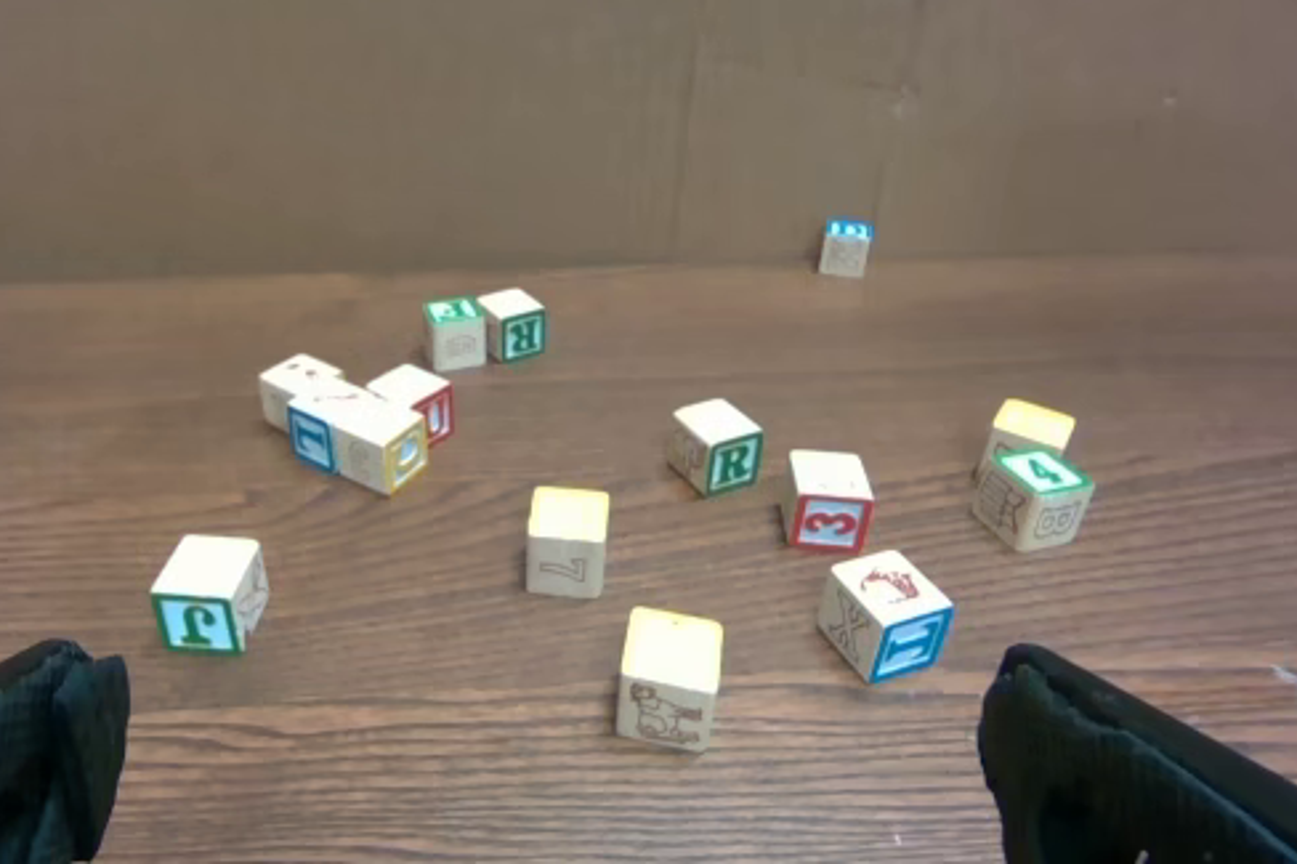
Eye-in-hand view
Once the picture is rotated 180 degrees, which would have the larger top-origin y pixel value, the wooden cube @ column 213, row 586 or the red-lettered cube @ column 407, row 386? The red-lettered cube
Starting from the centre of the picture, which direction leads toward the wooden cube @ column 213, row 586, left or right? Left
